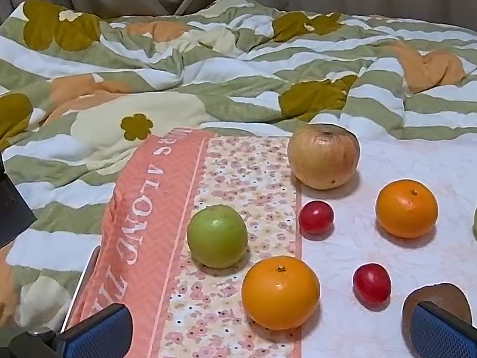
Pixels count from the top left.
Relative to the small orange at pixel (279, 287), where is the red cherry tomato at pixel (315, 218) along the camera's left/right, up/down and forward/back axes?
3.4 cm right; 4.6 cm up; 8.3 cm forward
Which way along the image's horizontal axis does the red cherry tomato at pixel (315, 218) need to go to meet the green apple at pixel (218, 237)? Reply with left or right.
left
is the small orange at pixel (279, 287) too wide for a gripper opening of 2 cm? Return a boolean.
true
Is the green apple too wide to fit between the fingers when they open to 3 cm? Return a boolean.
true
